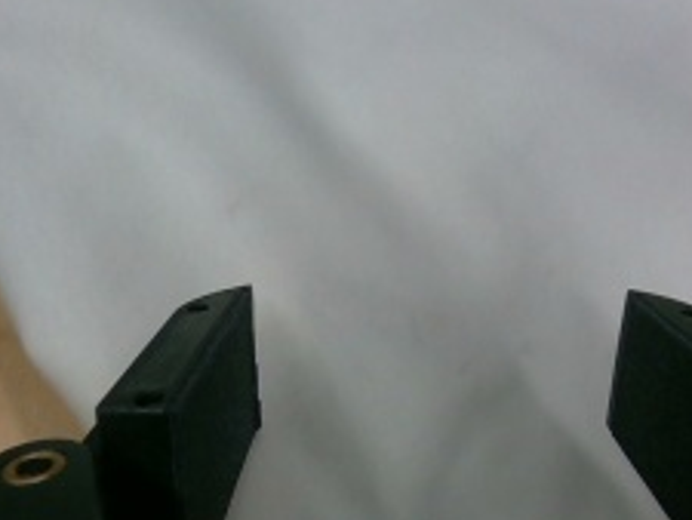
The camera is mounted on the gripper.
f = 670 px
In this image, the depth of point <416, 112> is roughly 6.1 inches.
The range from the camera to point <561, 509> is 4.4 inches.
Point <447, 512> is at a depth of 4.4 inches.
In camera coordinates, point <447, 361> has a depth of 4.9 inches.
